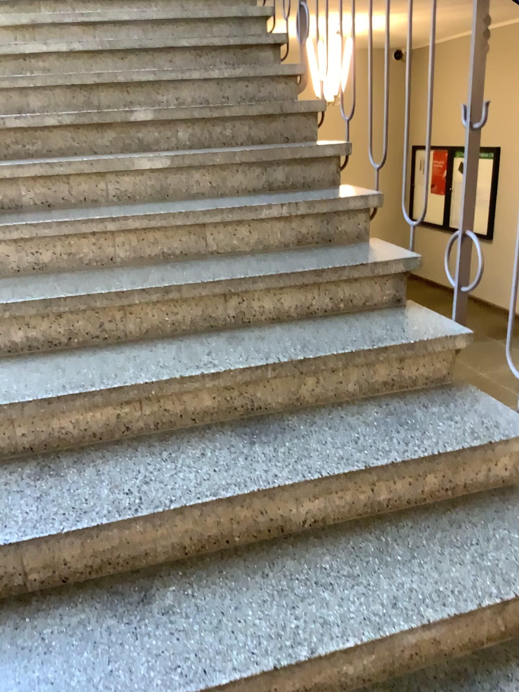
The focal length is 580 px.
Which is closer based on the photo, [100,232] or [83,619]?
[83,619]

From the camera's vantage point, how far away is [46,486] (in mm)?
1323

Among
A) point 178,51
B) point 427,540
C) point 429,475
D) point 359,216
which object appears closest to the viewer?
point 427,540

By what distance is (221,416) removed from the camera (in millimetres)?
1563

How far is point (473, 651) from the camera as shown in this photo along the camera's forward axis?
1226 millimetres

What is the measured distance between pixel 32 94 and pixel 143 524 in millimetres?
2067

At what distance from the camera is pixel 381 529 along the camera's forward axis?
1.38 metres

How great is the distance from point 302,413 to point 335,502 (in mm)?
295

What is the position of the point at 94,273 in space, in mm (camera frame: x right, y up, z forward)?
(-531, 212, 1878)

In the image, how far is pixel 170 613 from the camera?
1170 mm

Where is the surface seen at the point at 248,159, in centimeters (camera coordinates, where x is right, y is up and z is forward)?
(-4, 69, 225)

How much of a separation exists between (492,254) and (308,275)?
53cm

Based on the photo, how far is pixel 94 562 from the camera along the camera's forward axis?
126 cm

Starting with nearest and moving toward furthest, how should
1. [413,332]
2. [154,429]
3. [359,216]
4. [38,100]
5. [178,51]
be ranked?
[154,429], [413,332], [359,216], [38,100], [178,51]

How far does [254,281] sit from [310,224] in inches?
16.3

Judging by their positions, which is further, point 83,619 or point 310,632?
point 83,619

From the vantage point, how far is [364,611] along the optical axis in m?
1.15

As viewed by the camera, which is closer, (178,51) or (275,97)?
(275,97)

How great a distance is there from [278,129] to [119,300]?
1.21m

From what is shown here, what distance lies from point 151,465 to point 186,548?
0.69 ft

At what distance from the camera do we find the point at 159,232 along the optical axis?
194 cm

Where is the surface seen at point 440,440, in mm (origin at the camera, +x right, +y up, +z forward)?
(450, -253, 1432)

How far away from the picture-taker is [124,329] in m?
1.72
